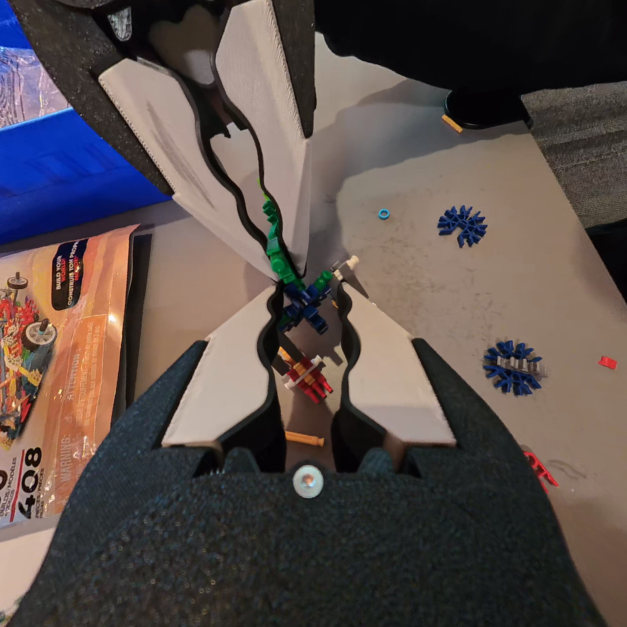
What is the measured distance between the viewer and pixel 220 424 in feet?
0.215

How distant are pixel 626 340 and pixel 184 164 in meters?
0.299

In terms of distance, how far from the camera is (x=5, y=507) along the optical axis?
0.198 meters

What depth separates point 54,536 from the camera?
0.048 meters

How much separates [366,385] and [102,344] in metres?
0.230

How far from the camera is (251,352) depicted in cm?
8.8

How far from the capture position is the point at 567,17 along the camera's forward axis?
0.590ft

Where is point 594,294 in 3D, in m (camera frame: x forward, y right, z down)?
(0.201, 0.214, -0.015)

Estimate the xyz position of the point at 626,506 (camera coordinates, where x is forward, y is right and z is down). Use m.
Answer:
(0.162, 0.193, 0.119)

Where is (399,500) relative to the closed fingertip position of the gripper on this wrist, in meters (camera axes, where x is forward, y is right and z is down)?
(-0.103, 0.016, 0.050)

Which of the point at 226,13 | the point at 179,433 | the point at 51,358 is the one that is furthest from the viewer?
the point at 51,358

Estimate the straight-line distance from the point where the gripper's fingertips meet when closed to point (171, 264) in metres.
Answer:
0.173

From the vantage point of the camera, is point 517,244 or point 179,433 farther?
point 517,244

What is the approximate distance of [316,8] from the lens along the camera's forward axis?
0.549ft

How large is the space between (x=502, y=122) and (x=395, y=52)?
0.439ft

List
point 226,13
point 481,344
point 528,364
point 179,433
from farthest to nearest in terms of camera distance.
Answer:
1. point 481,344
2. point 528,364
3. point 226,13
4. point 179,433

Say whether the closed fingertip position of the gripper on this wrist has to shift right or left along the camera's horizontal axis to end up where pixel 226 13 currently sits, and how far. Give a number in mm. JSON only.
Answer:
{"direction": "left", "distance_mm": 28}

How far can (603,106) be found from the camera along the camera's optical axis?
1.105 metres

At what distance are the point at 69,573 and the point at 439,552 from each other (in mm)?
61

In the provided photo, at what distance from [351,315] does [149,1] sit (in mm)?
124

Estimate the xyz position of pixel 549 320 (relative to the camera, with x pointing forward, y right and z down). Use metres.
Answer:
(0.199, 0.178, 0.005)

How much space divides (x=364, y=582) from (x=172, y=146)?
0.138 m

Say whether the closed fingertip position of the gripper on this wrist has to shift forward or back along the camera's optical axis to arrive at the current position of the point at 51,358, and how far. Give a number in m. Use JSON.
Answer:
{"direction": "forward", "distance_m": 0.069}

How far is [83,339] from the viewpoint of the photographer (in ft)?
0.701

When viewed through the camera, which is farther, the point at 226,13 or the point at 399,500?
the point at 226,13

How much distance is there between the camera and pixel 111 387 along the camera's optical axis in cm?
20.4

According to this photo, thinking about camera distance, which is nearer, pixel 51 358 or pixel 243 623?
pixel 243 623
